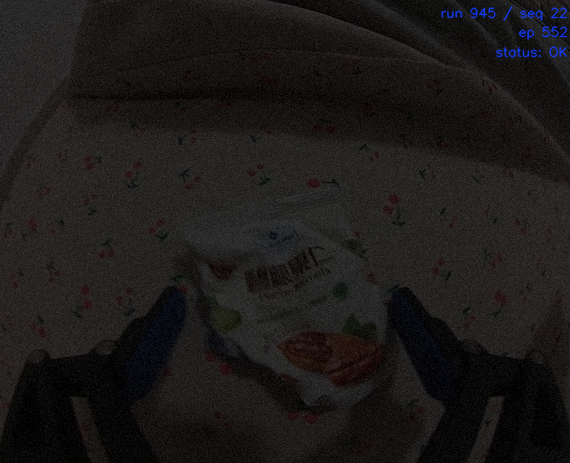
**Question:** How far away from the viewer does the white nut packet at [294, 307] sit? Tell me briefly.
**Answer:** Looks like 0.104 metres.

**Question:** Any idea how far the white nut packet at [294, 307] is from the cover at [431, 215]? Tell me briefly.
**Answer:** I get 0.093 metres.

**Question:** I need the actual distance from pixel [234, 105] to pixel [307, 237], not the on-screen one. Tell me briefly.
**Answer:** Around 0.101 metres.

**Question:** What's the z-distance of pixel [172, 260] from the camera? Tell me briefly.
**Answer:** Roughly 0.122 metres.

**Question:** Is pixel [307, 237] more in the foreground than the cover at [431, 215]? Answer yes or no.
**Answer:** Yes.

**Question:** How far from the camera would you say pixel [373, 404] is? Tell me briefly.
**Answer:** It's 0.100 metres away.

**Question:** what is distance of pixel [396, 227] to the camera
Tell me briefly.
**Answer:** I'd say 0.133 metres.

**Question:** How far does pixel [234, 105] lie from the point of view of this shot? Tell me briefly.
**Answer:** Roughly 0.157 metres from the viewpoint.

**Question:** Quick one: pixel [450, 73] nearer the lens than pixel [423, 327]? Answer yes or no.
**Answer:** No.

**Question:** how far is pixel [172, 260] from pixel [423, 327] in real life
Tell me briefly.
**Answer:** Just about 0.111 metres.

